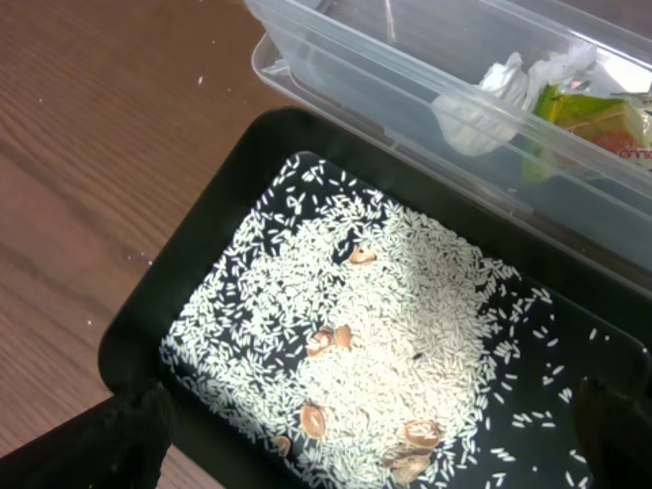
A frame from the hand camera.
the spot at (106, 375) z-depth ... 249 mm
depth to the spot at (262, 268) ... 283 mm
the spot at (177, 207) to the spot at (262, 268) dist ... 78 mm
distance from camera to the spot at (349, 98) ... 273 mm
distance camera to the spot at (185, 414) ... 266 mm
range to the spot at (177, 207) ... 310 mm
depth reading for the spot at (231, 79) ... 324 mm
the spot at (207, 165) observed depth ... 312 mm
